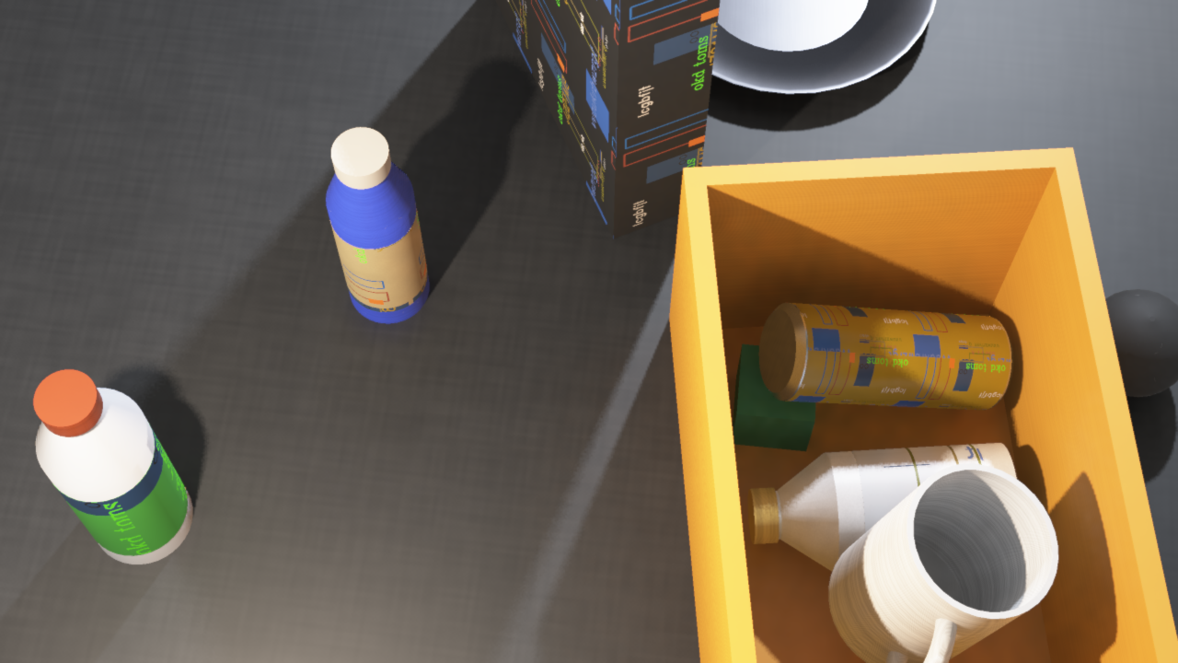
To grasp the can, the gripper must open about 5.2 cm.
As far as I can tell, the ball is 97.9 cm from the camera.
Along its longest axis, the can measures 14.1 cm.
Straight-line distance, the bottle @ (110, 468) to the can @ (884, 357): 40.5 cm.
Looking through the camera, the can is about 94.5 cm away.
